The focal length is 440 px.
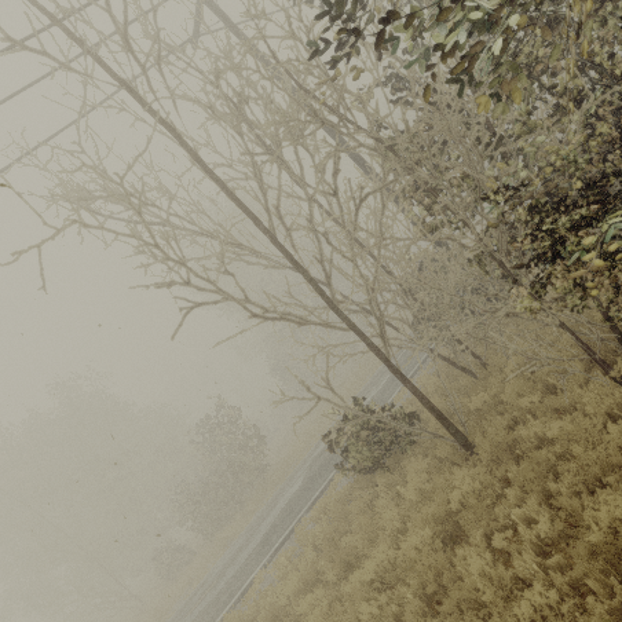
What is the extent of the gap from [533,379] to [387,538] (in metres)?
4.03

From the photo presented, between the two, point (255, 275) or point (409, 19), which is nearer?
point (409, 19)

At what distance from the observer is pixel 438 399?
1080 centimetres

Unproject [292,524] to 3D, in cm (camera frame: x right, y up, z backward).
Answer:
(-58, -693, -1376)

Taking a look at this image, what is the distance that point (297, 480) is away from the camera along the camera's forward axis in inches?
697

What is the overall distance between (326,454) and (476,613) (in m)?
12.6

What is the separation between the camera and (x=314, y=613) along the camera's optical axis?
6.92 metres

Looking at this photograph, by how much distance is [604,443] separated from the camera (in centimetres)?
491

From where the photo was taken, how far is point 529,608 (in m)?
3.95

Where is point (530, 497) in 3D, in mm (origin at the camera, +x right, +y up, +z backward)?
(2935, -2501, -5475)

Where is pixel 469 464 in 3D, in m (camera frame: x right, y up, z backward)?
(2.89, -2.80, -7.58)

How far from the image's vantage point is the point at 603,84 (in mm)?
5094

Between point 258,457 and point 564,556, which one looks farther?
point 258,457

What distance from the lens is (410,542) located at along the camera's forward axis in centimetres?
636

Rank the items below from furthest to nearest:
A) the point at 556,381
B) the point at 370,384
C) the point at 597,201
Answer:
the point at 370,384 → the point at 556,381 → the point at 597,201

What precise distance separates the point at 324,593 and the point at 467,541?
3126 mm

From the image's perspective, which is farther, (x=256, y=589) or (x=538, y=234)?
(x=256, y=589)

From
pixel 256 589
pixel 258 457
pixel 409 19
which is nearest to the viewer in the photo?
pixel 409 19

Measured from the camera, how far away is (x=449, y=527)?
21.7ft

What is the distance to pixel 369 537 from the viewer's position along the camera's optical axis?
8.24 m

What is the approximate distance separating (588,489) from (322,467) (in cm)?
1207
